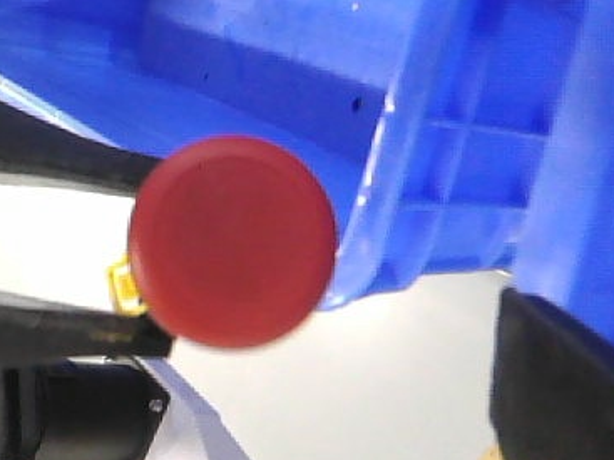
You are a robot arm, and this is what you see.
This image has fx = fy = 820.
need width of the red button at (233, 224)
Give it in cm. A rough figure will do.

Somewhere near 3 cm.

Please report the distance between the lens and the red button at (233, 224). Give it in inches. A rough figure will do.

The depth is 5 in.

